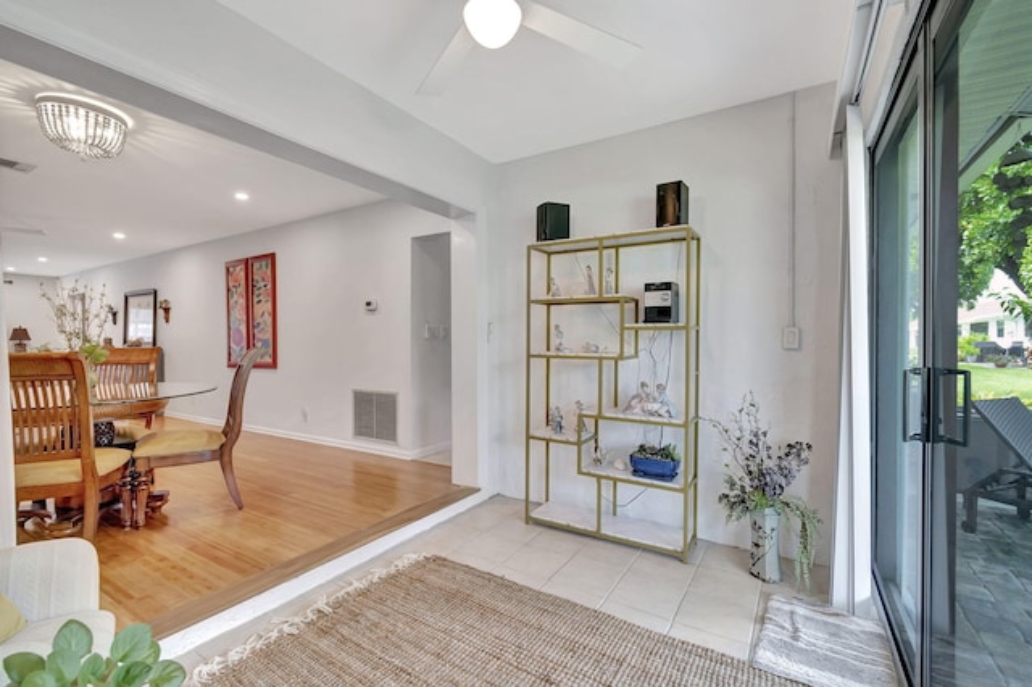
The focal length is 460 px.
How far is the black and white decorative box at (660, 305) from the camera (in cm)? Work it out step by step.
Edge pixels: (660, 281), (660, 323)
Actual size ≈ 22.1 cm
Size in pixels = 323 - 281 = 42 px
Depth = focal length × actual size / size in pixels = 460 × 22.1 / 42 = 242.0 cm
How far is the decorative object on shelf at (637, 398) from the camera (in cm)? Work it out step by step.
Edge pixels: (646, 382), (630, 413)
Actual size ≈ 19.8 cm
Size in pixels = √((646 - 630)² + (413 - 382)²) = 35 px
Depth = focal length × actual size / size in pixels = 460 × 19.8 / 35 = 260.2 cm
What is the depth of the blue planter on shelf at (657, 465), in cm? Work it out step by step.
Edge pixels: (630, 464), (678, 473)
Actual size ≈ 26.2 cm
Size in pixels = √((678 - 630)² + (473 - 464)²) = 49 px
Depth = focal length × actual size / size in pixels = 460 × 26.2 / 49 = 246.0 cm
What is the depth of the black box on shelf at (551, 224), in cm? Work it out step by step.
Edge pixels: (553, 202), (553, 240)
Actual size ≈ 23.7 cm
Size in pixels = 240 - 202 = 38 px
Depth = focal length × actual size / size in pixels = 460 × 23.7 / 38 = 286.9 cm
